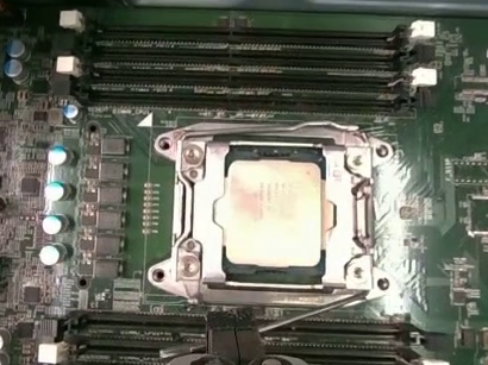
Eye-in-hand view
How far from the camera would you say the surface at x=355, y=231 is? 201 millimetres
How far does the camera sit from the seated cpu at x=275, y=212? 197 millimetres
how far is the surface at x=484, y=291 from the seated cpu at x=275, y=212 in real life 95 millimetres
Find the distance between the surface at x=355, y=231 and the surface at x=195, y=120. 82 millimetres
